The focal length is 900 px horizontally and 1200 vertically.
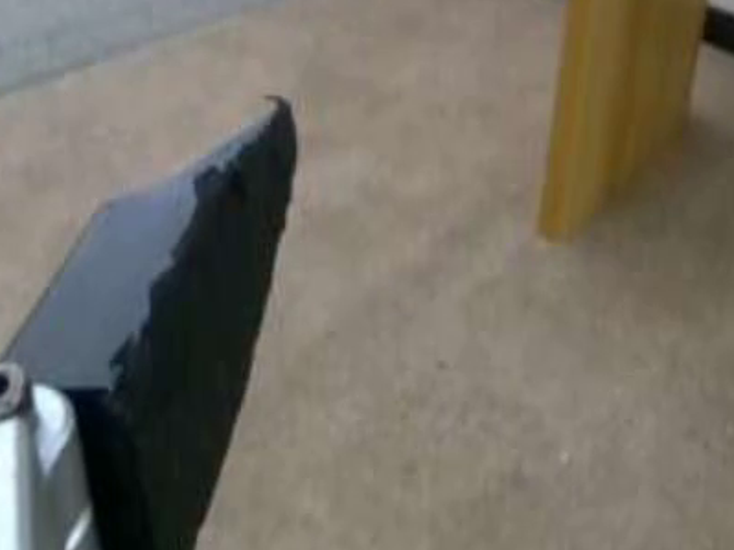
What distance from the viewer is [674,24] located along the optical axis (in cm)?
101.7

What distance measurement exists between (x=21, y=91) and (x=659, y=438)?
748 mm

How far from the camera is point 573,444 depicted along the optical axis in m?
0.678

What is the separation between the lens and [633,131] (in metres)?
0.989

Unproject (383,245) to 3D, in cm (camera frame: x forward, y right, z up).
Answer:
(85.9, 1.7, 2.2)

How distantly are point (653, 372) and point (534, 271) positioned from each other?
14.8 centimetres

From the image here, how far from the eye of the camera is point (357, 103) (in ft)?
3.587

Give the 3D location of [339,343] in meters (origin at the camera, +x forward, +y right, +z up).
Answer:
(0.747, -0.020, -0.040)

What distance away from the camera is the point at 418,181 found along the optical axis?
37.65 inches

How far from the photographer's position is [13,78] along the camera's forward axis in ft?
3.513

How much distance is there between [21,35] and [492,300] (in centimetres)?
68.4

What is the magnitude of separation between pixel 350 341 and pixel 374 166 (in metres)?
0.259

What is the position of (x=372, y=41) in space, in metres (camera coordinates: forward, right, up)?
(1.240, 0.009, 0.244)

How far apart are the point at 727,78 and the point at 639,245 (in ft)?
1.664

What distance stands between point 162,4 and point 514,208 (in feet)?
1.979

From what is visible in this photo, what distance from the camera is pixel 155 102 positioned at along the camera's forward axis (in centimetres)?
104.3

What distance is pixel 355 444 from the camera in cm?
66.6

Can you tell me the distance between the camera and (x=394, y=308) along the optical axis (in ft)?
2.593
